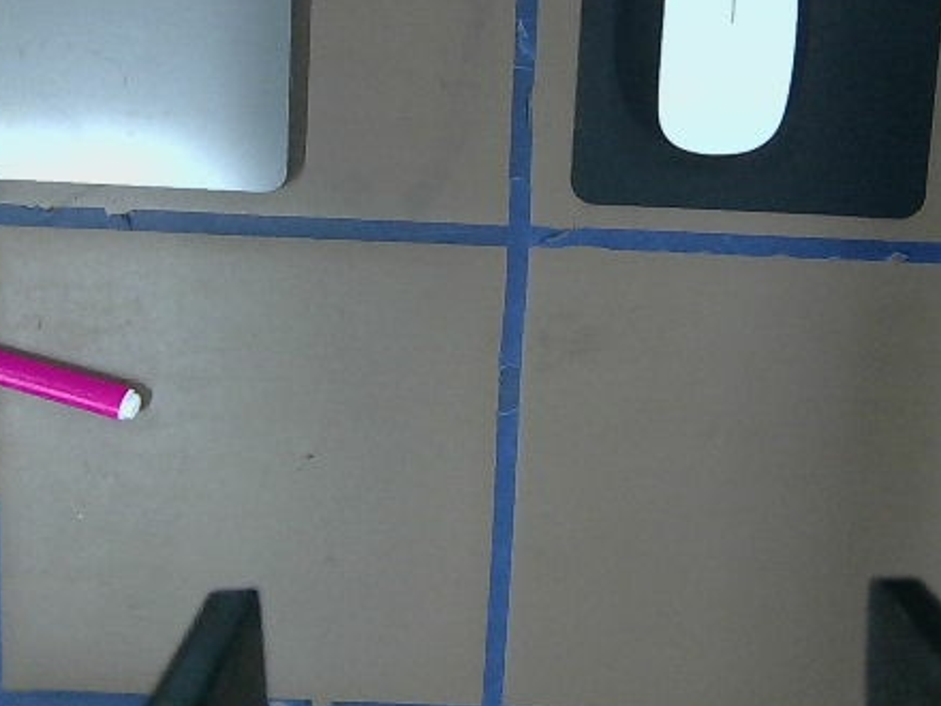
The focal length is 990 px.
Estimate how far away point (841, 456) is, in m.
0.479
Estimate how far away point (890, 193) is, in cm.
46.2
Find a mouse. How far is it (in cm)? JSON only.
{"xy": [730, 3], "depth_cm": 42.8}
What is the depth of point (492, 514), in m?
0.480
